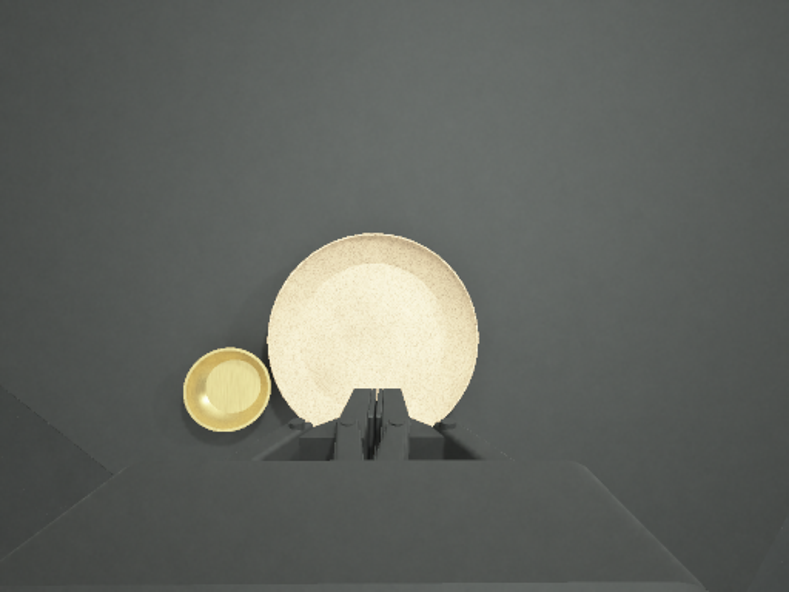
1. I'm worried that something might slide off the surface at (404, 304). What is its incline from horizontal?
around 0°
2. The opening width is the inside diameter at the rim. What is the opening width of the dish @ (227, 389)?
around 60 millimetres
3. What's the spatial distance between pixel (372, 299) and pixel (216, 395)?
around 148 millimetres
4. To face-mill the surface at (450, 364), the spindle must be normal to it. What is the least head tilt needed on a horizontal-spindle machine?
around 56°
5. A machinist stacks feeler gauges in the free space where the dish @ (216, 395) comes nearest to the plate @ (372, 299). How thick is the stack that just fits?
around 7 millimetres
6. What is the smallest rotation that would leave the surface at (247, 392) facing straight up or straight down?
around 0°
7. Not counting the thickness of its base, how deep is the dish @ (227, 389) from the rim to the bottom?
around 14 millimetres
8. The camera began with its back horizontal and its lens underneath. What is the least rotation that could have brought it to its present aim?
around 10°
